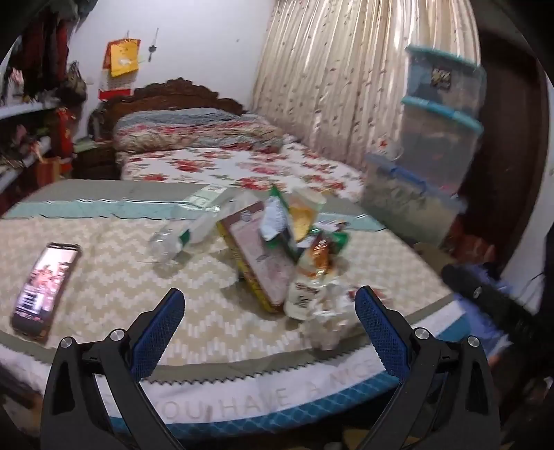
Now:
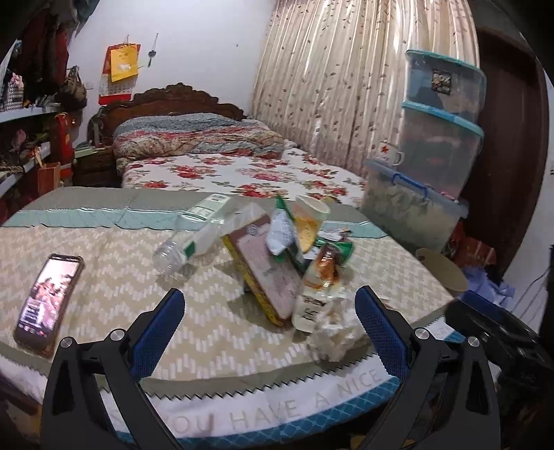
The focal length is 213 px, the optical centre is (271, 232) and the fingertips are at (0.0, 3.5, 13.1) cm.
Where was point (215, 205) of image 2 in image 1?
[211, 195]
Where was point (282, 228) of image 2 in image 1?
[276, 215]
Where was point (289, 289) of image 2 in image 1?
[282, 276]
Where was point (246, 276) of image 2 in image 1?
[240, 262]
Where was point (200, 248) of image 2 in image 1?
[196, 236]
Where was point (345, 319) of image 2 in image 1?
[337, 306]
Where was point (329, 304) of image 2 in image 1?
[322, 292]
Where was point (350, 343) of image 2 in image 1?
[343, 331]
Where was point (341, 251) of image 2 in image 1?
[336, 240]
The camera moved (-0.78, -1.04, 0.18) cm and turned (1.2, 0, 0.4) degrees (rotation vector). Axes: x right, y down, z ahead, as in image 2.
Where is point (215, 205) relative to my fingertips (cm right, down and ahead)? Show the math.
In image 1: (211, 195)
Lens distortion: small
With the camera's turn undone = (211, 195) rotated by (-1.2, 0, -0.4) degrees = (211, 200)
Parallax in y = 200 - 205 = -5 px, too small to triangulate
Estimated depth ≈ 34.8 cm
Right of the camera ≈ -9.5 cm
Down from the camera ≈ -4.5 cm
Offset = (right, down, depth) - fingertips = (-9.5, -4.5, 34.8) - (0.0, 3.5, 13.1) = (-9.5, -8.0, 21.7) cm
Between the fingers? no
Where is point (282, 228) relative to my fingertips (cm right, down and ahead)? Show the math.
In image 1: (276, 215)
Lens distortion: too large to triangulate
Estimated depth ≈ 24.4 cm
Right of the camera = (x - centre x) · depth / focal length = (282 - 271) · 24.4 / 213 = 1.3 cm
Down from the camera = (y - centre y) · depth / focal length = (228 - 232) · 24.4 / 213 = -0.5 cm
Offset = (right, down, depth) - fingertips = (1.3, -0.5, 24.4) - (0.0, 3.5, 13.1) = (1.3, -4.0, 11.3) cm
Between the fingers? no
